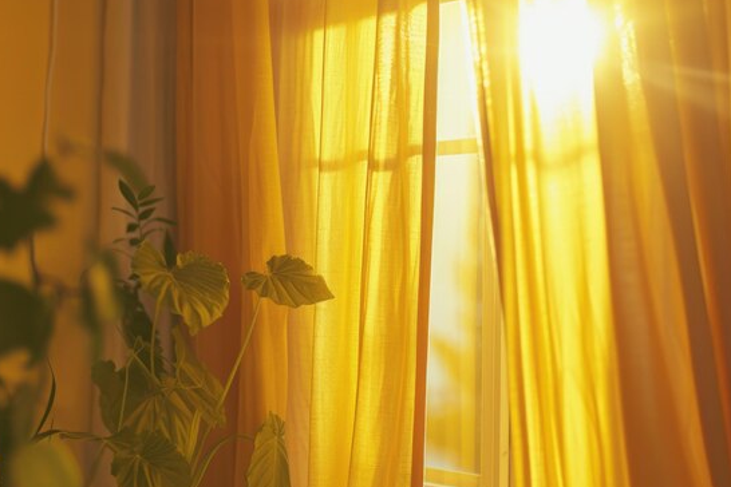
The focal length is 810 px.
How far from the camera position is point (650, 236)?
62.9 inches

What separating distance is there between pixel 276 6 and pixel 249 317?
2.79 ft

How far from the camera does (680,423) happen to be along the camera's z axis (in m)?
1.52

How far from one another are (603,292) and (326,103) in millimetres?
850

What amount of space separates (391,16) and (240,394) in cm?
104

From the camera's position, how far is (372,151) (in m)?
1.93

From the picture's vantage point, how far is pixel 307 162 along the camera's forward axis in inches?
83.3

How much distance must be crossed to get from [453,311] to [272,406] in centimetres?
54

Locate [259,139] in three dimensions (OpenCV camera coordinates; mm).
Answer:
(-282, -275, 2151)

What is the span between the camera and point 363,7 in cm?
204

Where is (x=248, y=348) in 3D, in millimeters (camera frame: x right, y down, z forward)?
(-308, 276, 2135)

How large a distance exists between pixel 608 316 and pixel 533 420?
27 cm

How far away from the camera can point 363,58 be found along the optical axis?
6.67 ft

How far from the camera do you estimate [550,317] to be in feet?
5.56

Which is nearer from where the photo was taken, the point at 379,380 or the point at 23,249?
the point at 379,380

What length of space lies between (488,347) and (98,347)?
112 cm

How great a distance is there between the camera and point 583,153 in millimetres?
1686

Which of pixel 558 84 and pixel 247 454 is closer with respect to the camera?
pixel 558 84

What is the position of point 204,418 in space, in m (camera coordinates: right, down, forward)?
(-0.37, 0.40, 1.85)

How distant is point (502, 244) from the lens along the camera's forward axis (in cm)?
176

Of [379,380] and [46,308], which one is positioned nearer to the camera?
[379,380]
